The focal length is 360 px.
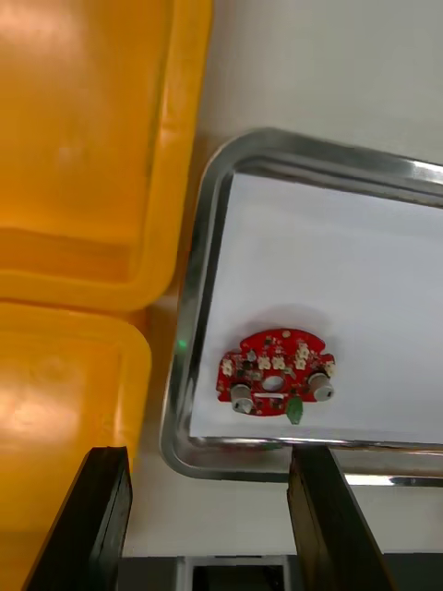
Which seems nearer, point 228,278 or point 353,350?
point 228,278

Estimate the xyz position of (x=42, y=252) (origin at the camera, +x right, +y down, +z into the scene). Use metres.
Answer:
(-0.100, -0.020, 0.212)

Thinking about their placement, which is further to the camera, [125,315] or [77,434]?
[77,434]

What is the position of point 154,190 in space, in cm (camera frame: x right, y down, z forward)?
(-2.8, -4.6, 17.3)

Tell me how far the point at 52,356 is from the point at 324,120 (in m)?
0.25

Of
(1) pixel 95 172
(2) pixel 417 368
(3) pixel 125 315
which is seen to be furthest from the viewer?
(2) pixel 417 368

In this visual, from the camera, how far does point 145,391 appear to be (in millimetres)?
211

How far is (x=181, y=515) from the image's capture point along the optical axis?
0.34m

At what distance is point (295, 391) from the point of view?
29.5 cm

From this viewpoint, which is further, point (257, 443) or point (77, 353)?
point (257, 443)

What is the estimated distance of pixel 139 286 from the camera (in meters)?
0.19

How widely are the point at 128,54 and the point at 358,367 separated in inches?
11.13

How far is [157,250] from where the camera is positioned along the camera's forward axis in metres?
0.18

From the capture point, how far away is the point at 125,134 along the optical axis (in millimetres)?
222

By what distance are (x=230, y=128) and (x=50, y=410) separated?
0.801 feet

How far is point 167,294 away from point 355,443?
22.5cm

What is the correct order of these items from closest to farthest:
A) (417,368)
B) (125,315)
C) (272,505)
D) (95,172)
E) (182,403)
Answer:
1. (125,315)
2. (95,172)
3. (182,403)
4. (417,368)
5. (272,505)

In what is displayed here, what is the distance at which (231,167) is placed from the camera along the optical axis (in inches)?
8.38

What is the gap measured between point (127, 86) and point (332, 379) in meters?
0.26

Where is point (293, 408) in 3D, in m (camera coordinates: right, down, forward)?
(0.067, 0.100, 0.297)

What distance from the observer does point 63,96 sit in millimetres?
211

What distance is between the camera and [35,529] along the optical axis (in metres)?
0.32

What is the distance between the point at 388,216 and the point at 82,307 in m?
0.22
